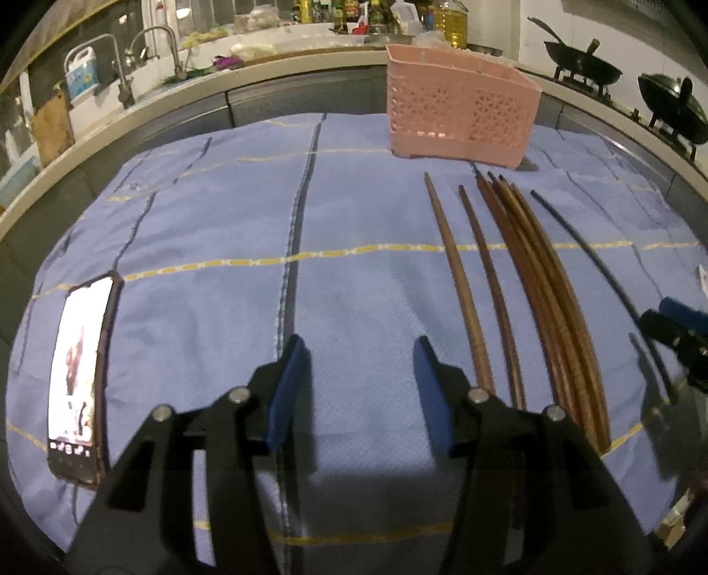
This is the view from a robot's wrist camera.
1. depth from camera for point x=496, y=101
201 mm
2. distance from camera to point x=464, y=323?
137 mm
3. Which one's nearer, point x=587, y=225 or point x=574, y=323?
Point x=574, y=323
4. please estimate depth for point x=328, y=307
143 mm
